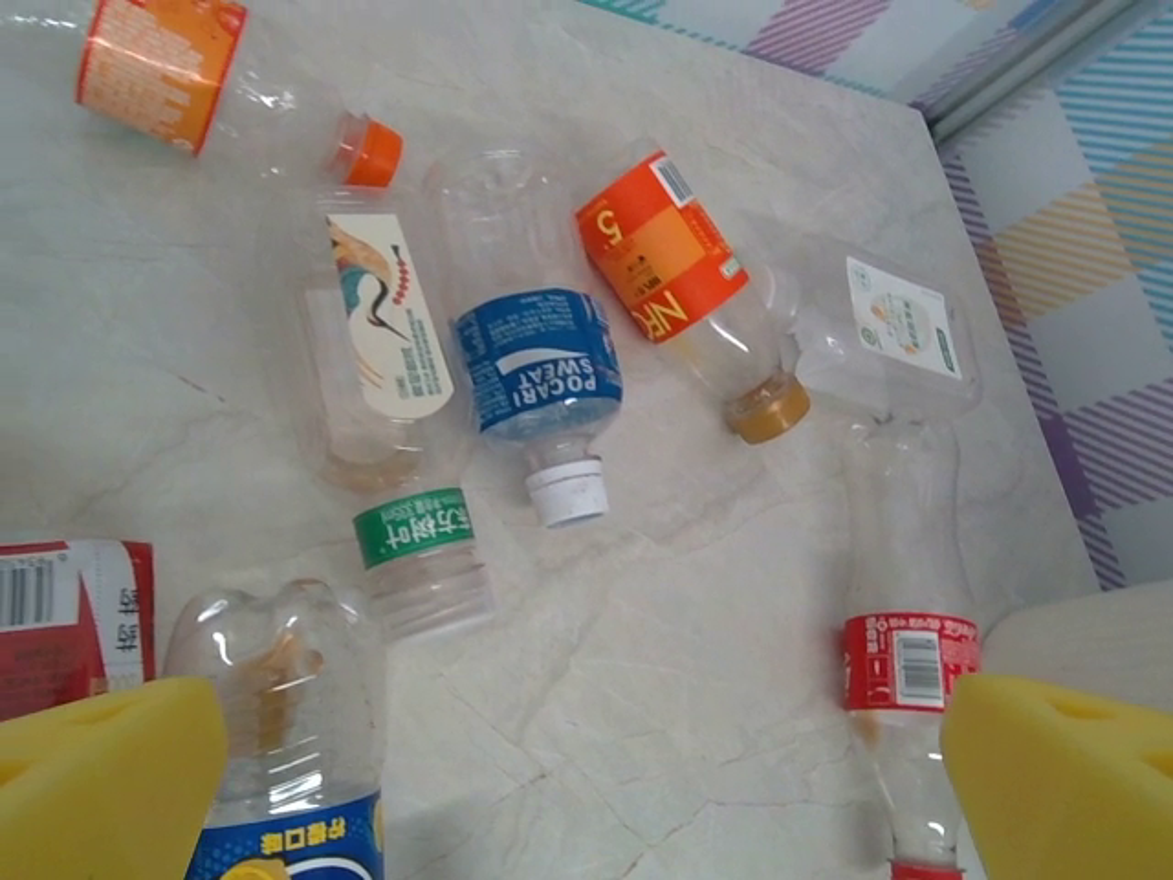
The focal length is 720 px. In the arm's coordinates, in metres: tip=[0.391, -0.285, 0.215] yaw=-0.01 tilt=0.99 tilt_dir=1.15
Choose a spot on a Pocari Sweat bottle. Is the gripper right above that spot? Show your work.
Pocari Sweat bottle: at (547, 395)
Going straight down, the gripper lands at: (332, 739)
Gap right in the image ≈ 0.064 m
Gap up in the image ≈ 0.123 m
Image right, in the arm's axes = (cos(yaw), sin(yaw)) = (cos(-0.01), sin(-0.01)) = (1.000, -0.010)
Image up, in the arm's axes = (-sin(yaw), cos(yaw)) = (0.010, 1.000)
Move = gap right * image right + gap up * image up = 0.064 * (1.000, -0.010) + 0.123 * (0.010, 1.000) = (0.065, 0.122) m
Goal = tip + move = (0.391, -0.285) + (0.065, 0.122) = (0.456, -0.163) m
Distance to move = sqrt(0.065^2 + 0.122^2) = 0.138 m
Lined up (within 0.02 m)? 0.138 >= 0.02, so no
